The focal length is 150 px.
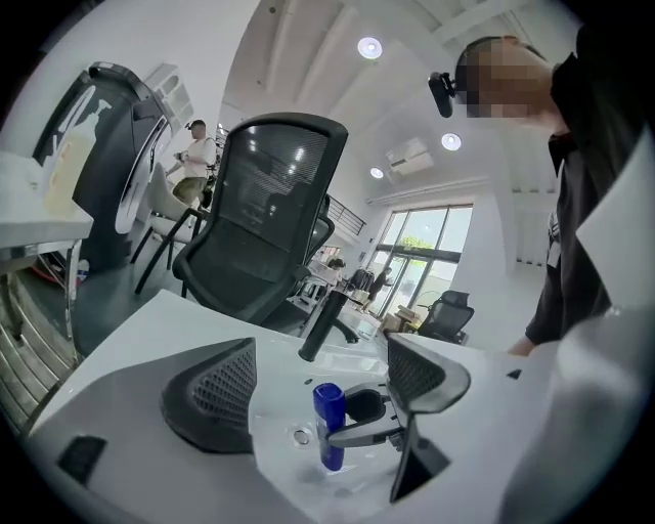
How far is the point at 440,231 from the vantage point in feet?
12.448

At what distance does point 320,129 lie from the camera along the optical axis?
0.893 ft

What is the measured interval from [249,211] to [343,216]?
21.041 feet

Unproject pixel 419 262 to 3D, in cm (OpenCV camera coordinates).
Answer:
(284.4, -0.8, 414.0)

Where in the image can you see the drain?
[300,437]

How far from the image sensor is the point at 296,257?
1.236 ft

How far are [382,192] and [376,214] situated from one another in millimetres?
1022

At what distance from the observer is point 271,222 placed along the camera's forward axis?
0.387 m

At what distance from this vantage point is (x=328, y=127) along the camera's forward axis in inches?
10.50

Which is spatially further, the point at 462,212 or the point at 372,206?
the point at 372,206

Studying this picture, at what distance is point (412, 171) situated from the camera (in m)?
4.457

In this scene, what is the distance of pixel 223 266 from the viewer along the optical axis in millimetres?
432

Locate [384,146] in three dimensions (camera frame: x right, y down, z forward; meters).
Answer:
(2.113, -3.994, 4.379)

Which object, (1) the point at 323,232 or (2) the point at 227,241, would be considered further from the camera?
(1) the point at 323,232

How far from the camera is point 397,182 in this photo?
543.6 cm

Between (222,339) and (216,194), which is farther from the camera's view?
(216,194)

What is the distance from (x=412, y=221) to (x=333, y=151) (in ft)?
19.048

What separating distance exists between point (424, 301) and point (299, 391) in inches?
166.86
